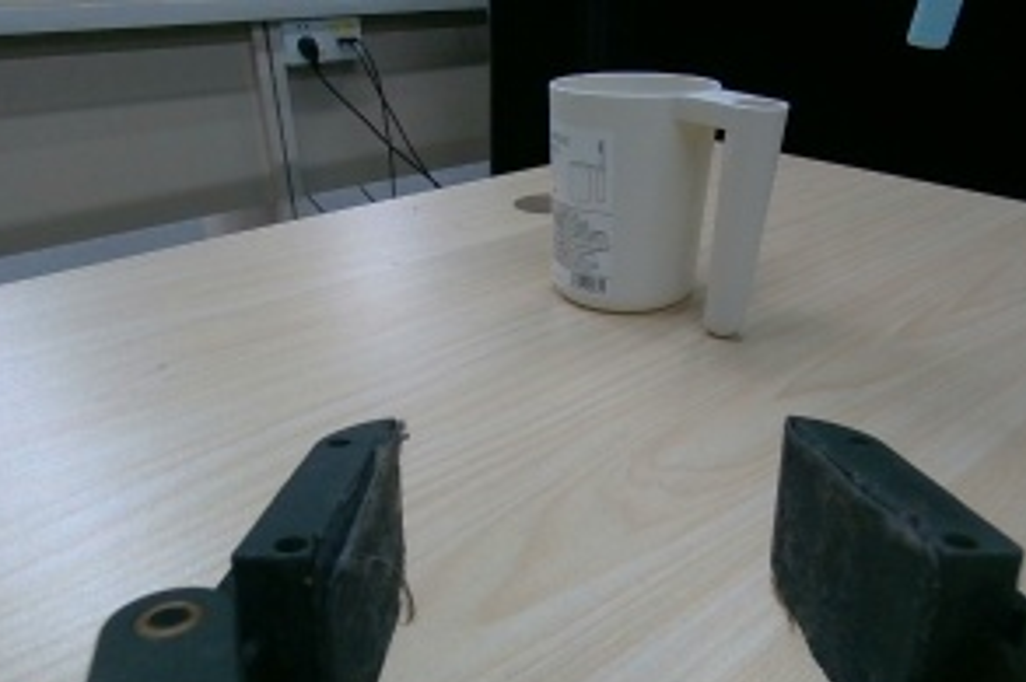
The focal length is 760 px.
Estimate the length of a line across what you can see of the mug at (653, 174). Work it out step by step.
Real span ≈ 11.5 cm
Edges: (627, 309), (673, 76)
Span in the image = sqrt((673 - 627)^2 + (309 - 76)^2) = 237 px
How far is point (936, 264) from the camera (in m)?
0.426
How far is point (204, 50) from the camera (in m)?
1.411
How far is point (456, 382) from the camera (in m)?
0.306
